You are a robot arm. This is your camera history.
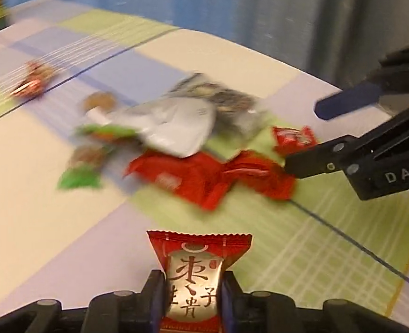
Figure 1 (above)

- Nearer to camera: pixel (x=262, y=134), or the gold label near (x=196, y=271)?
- That would be the gold label near (x=196, y=271).
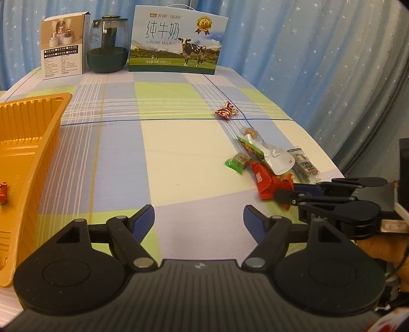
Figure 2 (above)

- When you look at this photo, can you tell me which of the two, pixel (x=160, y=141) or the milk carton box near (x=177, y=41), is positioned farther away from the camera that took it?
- It's the milk carton box near (x=177, y=41).
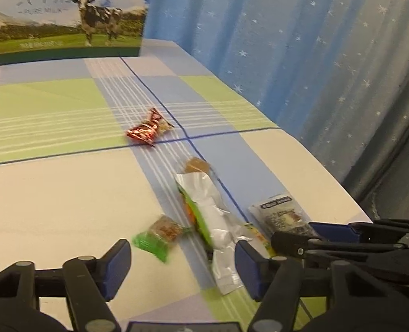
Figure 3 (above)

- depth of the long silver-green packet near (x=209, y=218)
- Around 0.222 metres.
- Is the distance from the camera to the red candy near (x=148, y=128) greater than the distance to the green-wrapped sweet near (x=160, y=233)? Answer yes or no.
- Yes
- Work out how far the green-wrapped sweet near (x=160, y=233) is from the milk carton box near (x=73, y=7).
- Approximately 0.403 metres.
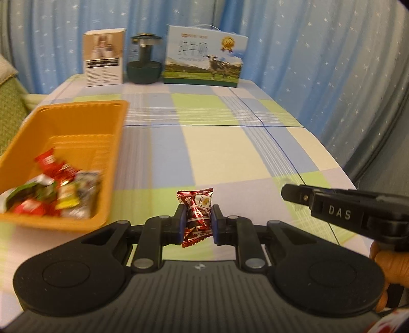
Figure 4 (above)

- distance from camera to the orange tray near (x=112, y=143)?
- It's about 0.246 metres away.
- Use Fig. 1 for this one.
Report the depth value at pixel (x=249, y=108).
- It's roughly 0.265 metres from the lens.
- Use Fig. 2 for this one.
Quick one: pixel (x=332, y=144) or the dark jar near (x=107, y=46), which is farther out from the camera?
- Pixel (x=332, y=144) is the more distant one.
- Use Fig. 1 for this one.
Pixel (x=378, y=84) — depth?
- Pixel (x=378, y=84) sits about 0.220 metres away.
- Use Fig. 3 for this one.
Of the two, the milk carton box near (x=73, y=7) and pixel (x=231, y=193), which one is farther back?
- My answer is the milk carton box near (x=73, y=7).
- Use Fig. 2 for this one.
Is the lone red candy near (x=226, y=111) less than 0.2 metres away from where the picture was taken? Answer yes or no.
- No
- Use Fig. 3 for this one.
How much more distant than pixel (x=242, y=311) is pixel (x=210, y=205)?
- Close to 0.044 metres.
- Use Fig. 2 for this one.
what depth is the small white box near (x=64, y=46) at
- It's about 0.347 metres away.
